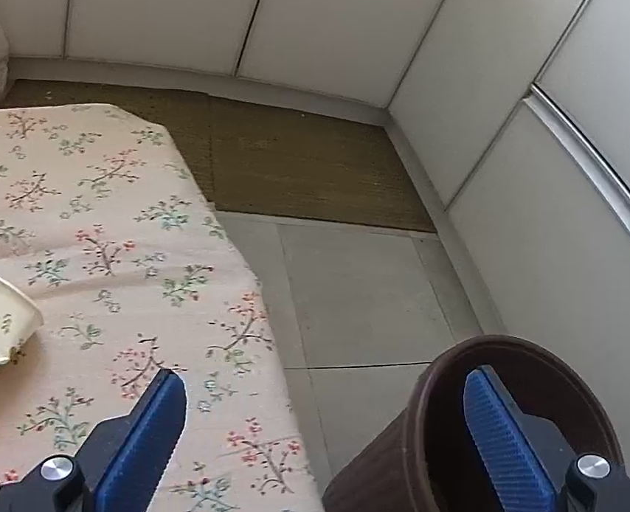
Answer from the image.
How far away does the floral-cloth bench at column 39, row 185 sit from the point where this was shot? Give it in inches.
About 15.0 inches
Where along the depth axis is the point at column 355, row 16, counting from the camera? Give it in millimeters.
About 919 millimeters
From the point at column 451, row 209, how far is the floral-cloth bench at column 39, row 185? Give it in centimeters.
About 73.8 centimeters
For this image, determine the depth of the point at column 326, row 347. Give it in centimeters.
About 69.9 centimeters
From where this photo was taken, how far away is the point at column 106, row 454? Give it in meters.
About 0.078 meters
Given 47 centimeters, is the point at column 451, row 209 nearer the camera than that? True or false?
False
